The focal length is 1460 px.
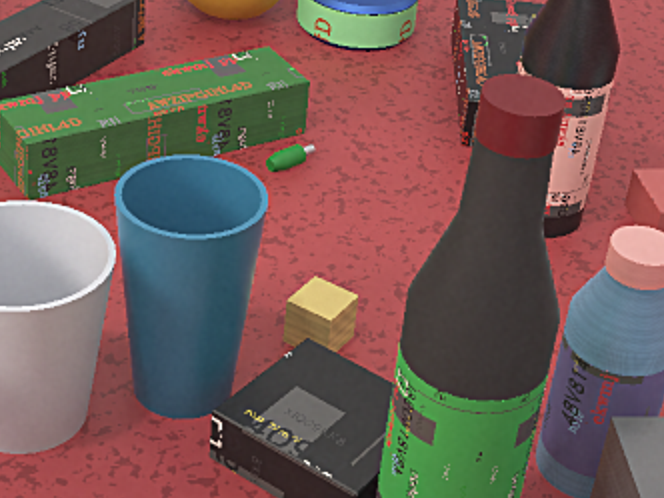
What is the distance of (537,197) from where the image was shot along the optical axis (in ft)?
1.70

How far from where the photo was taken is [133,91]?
0.87m

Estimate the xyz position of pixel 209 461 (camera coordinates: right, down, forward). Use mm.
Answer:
(-56, 97, 676)

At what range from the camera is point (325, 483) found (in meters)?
0.64

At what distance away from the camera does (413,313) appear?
21.73 inches

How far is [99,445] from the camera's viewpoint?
26.72 inches

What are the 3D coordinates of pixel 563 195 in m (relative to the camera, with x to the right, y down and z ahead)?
(0.133, -0.031, 0.835)

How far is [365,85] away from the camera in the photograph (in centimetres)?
98.3

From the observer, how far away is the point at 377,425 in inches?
26.06

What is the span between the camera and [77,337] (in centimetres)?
63.5

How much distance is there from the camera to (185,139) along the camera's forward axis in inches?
34.29
